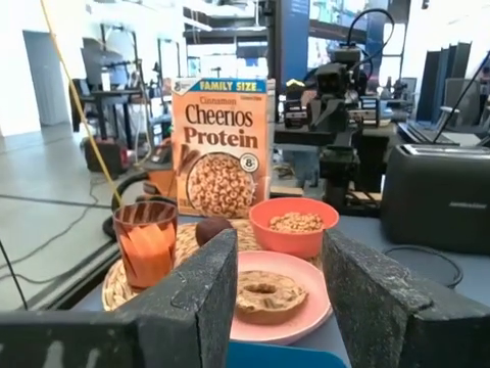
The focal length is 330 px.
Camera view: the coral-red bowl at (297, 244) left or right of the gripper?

Right.

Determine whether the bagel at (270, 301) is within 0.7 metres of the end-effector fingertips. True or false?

True.

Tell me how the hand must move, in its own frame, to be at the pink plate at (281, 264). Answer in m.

Right by 0.027 metres, down by 0.229 metres and forward by 0.340 metres.

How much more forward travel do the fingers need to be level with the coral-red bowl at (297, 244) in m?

0.355 metres.

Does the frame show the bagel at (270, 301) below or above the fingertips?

Below.

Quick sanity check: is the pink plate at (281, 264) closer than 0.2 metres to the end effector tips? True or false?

False.

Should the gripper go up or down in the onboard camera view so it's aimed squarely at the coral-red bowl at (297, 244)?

Down.

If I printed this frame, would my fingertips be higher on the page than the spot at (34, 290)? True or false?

True.

